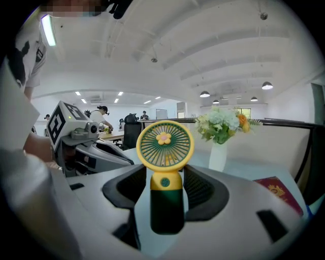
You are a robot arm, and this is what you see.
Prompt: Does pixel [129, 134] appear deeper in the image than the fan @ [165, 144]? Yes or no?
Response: yes

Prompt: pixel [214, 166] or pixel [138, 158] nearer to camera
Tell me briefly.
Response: The nearer one is pixel [214, 166].

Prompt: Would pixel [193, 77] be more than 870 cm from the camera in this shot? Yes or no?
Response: no

